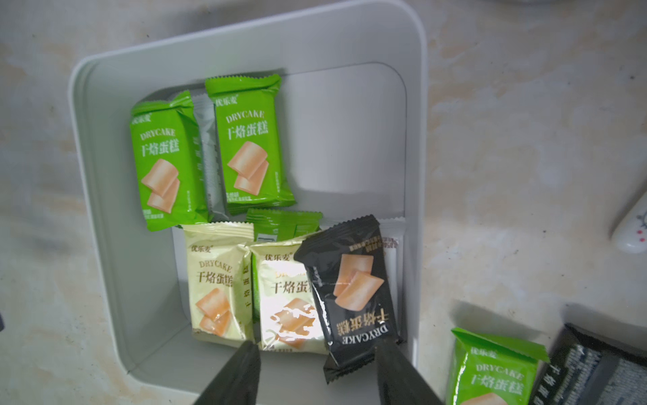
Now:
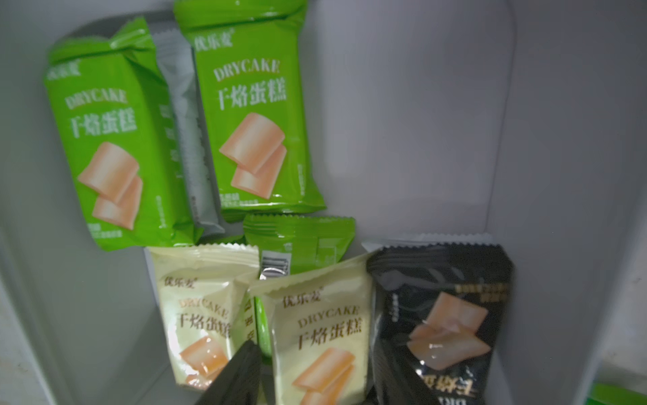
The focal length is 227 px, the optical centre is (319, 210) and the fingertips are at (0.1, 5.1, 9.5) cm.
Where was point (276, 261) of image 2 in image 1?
[267, 239]
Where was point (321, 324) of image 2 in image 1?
[291, 279]
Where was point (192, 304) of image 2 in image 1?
[208, 265]
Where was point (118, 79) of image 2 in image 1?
[171, 123]
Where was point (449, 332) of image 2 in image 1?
[355, 279]
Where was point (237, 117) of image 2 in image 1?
[238, 143]
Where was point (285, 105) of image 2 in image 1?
[267, 136]
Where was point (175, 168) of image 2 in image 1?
[199, 174]
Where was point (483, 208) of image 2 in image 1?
[400, 199]
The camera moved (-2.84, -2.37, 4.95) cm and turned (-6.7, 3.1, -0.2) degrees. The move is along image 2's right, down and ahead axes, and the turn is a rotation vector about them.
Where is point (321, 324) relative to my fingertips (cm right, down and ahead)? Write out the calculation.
Same point in image 1: (291, 279)
Lens distortion: small
Corrected for the turn = (291, 279) rotated by (6.7, -3.1, 0.2) degrees = (279, 251)
Disparity in y = 251 - 324 = -73 px
Pixels from centre = 251 - 210 = 41 px
Depth = (focal length · move down - pixels from centre · move ahead) / disparity = (227 · (-2.37) - 41 · 4.95) / (-73) = (-537.99 - 202.95) / (-73) = -740.94 / (-73) = 10.1 cm
Right of the camera ≈ 0.1 cm
Down from the camera ≈ 4.8 cm
Offset = (right, down, depth) - fingertips = (0.1, 4.8, 10.1) - (0.1, 5.1, 9.5) = (0.0, -0.3, 0.6) cm
Between the fingers? maybe
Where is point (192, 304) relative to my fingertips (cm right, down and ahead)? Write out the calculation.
Same point in image 1: (208, 265)
Lens distortion: small
Corrected for the turn = (208, 265) rotated by (6.7, -3.1, 0.2) degrees = (195, 238)
Disparity in y = 238 - 304 = -66 px
Pixels from centre = 238 - 210 = 28 px
Depth = (focal length · move down - pixels from centre · move ahead) / disparity = (227 · (-2.37) - 28 · 4.95) / (-66) = (-537.99 - 138.6) / (-66) = -676.59 / (-66) = 10.3 cm
Right of the camera ≈ -5.8 cm
Down from the camera ≈ 4.0 cm
Offset = (right, down, depth) - fingertips = (-5.8, 4.0, 10.3) - (0.1, 5.1, 9.5) = (-5.9, -1.1, 0.8) cm
Between the fingers? no
